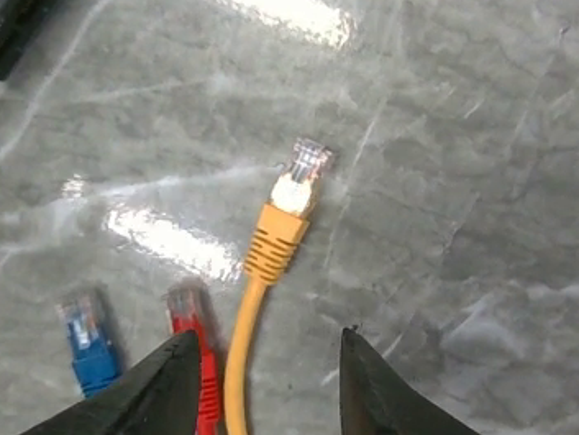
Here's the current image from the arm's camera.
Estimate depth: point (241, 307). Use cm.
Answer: Maybe 19.9 cm.
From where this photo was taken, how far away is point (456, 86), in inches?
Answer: It's 7.4 in away.
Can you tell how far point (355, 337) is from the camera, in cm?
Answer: 14.2 cm, roughly.
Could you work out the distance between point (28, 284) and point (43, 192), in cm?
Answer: My estimate is 3.2 cm.
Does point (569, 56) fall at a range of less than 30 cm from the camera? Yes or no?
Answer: yes
